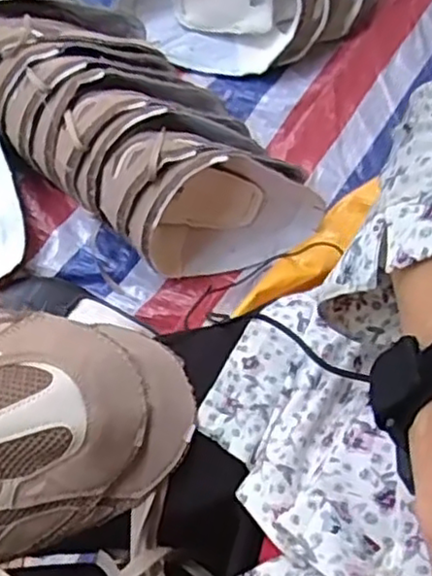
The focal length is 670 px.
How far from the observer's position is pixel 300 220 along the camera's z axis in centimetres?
88.6

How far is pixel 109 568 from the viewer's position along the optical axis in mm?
385

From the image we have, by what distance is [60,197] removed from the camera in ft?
2.882

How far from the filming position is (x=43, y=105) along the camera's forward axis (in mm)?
754

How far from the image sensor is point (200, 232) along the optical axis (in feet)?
2.854

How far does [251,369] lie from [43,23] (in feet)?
1.884

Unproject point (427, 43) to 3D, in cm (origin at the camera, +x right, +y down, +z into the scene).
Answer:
(29.6, -35.1, 99.7)

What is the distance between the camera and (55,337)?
361 millimetres

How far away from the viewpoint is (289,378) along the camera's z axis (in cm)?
40.4

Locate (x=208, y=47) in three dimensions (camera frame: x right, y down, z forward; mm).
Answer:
(-16, -338, 937)

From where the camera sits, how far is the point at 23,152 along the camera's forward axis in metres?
0.816

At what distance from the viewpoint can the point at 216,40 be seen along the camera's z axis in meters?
0.940

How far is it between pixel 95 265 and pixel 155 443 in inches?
19.96

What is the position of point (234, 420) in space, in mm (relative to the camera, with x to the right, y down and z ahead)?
(8, 76, 390)
